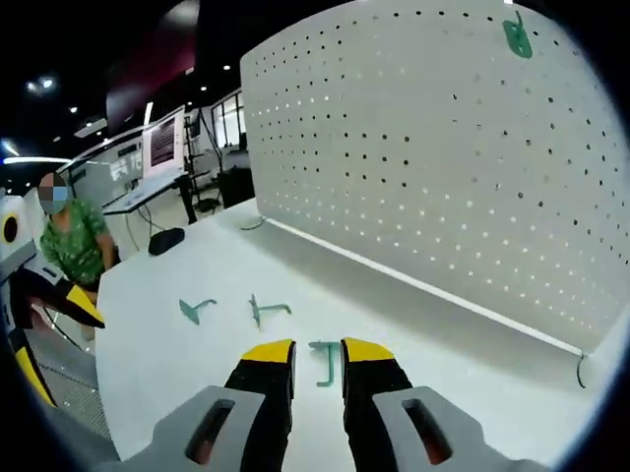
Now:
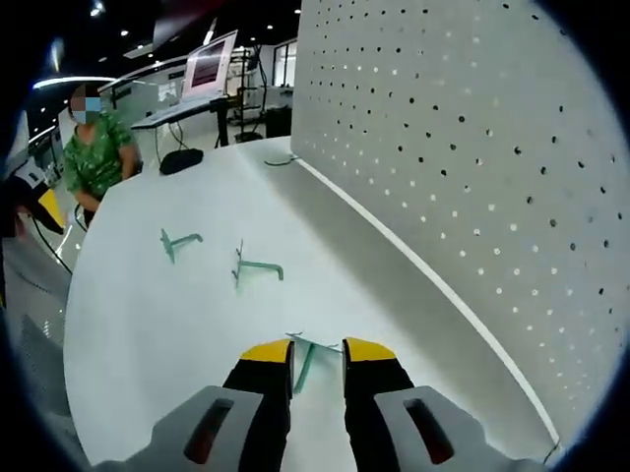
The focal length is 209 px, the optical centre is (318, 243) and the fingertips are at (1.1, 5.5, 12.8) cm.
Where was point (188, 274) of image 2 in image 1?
[216, 330]
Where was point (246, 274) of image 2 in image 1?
[264, 317]
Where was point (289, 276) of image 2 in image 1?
[296, 311]
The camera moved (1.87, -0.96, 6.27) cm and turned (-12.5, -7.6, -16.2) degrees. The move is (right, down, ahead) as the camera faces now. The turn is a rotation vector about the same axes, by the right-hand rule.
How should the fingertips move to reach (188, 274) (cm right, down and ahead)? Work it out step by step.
Match in image 1: (216, 330)
Lens distortion: large, but it has little effect on this depth
Without the rotation = (216, 330) rotated by (12.5, 7.6, 16.2) degrees = (240, 253)
Disparity in x = 240 - 188 = 52 px
Pixels from centre = 240 - 318 = -78 px
Depth = (focal length * move right - pixels from centre * move ahead) / disparity = (209 * 1.87 - (-78) * 6.27) / 52 = (390.83 - (-489.06)) / 52 = 879.89 / 52 = 16.9 cm
Right of the camera ~ -12.3 cm
Down from the camera ~ 3.0 cm
Offset = (right, down, depth) - fingertips = (-12.3, 3.0, 16.9) - (1.1, 5.5, 12.8) = (-13.4, -2.5, 4.1) cm
Would the fingertips close on that exact spot? no
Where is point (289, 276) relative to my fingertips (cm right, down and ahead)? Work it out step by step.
Match in image 1: (296, 311)
Lens distortion: small
Without the rotation = (296, 311) rotated by (12.5, 7.6, 16.2) degrees = (313, 259)
Disparity in x = 313 - 289 = 24 px
Pixels from centre = 313 - 318 = -5 px
Depth = (focal length * move right - pixels from centre * move ahead) / disparity = (209 * 1.87 - (-5) * 6.27) / 24 = (390.83 - (-31.35)) / 24 = 422.18 / 24 = 17.6 cm
Right of the camera = (x - centre x) * depth / focal length = (289 - 318) * 17.6 / 209 = -2.4 cm
Down from the camera = (y - centre y) * depth / focal length = (276 - 243) * 17.6 / 209 = 2.8 cm
Offset = (right, down, depth) - fingertips = (-2.4, 2.8, 17.6) - (1.1, 5.5, 12.8) = (-3.5, -2.7, 4.8) cm
Would the fingertips close on that exact spot? no
